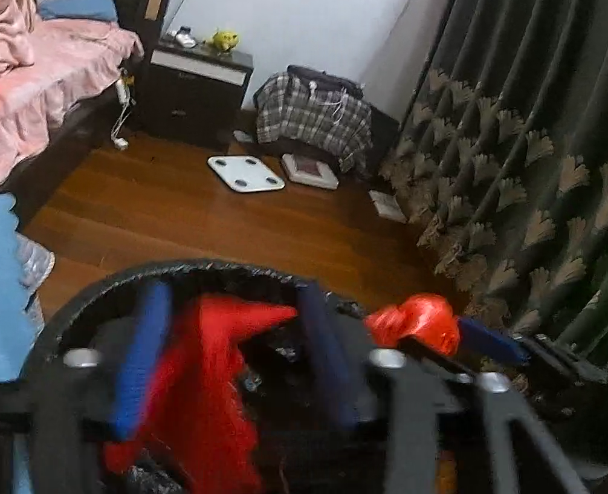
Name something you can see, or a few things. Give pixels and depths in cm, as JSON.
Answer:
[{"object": "black bag", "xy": [183, 274], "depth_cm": 36.0}]

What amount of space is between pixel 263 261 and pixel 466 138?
101.2 cm

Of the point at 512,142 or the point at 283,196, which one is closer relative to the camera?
the point at 512,142

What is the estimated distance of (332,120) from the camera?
187.0 centimetres

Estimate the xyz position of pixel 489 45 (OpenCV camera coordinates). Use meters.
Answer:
(0.893, -0.854, 1.358)

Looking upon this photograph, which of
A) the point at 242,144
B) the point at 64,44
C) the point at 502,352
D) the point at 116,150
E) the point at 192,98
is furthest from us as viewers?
the point at 242,144

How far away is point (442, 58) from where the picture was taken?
1643 millimetres

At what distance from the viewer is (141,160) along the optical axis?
57.53 inches

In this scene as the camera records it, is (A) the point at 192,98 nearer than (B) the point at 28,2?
No

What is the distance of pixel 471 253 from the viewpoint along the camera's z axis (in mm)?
1341

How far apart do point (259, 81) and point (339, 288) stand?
50.80 inches

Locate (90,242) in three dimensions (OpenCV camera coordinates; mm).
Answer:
(-637, 1, 993)

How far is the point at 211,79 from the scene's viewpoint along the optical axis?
5.089ft

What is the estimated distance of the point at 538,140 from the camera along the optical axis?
1.081 meters

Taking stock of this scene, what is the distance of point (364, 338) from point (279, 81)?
6.033 feet

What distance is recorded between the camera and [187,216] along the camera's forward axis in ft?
4.240

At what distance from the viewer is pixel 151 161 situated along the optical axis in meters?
1.481

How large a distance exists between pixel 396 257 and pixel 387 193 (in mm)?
604
